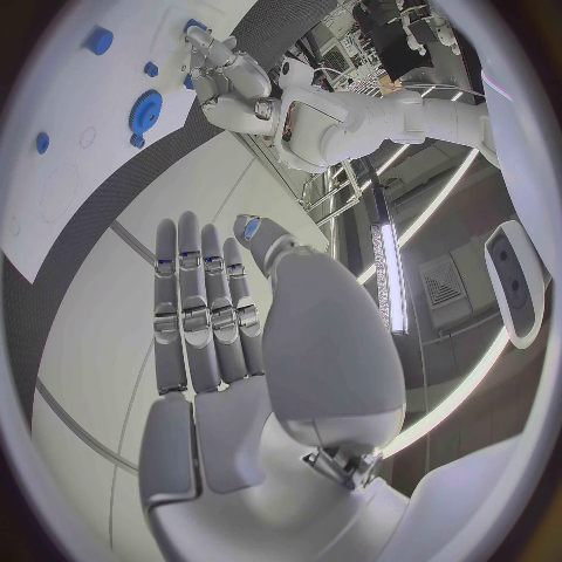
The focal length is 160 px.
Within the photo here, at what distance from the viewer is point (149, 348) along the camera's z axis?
929 millimetres

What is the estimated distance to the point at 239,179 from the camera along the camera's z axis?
109.0cm

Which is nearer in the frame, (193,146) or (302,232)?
(193,146)

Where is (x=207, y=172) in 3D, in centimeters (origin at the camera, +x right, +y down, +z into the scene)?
(-49.6, -63.9, 99.9)

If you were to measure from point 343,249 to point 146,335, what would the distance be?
2.444 metres

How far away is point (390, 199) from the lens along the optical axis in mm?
2218

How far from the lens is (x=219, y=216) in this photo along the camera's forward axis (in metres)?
1.051

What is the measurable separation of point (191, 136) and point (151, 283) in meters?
0.928

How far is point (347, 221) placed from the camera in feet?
7.516

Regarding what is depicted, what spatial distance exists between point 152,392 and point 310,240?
164.5 centimetres

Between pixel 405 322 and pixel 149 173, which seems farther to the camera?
pixel 405 322

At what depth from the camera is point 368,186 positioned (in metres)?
2.059

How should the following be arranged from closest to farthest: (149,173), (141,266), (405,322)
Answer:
(149,173) → (405,322) → (141,266)

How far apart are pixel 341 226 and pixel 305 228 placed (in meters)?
1.383

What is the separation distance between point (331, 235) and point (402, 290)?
1614 mm

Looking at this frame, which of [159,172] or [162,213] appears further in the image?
[162,213]

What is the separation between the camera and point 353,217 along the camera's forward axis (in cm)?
222.2

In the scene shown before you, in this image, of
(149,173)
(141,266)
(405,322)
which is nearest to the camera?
(149,173)

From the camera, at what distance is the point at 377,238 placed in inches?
21.42

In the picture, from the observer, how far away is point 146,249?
34.86 inches

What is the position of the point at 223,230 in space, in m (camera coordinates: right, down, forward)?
(-0.369, -0.288, 1.059)

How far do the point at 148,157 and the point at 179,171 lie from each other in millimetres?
887

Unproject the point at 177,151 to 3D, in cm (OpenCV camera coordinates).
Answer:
(-28.8, -30.6, 35.4)
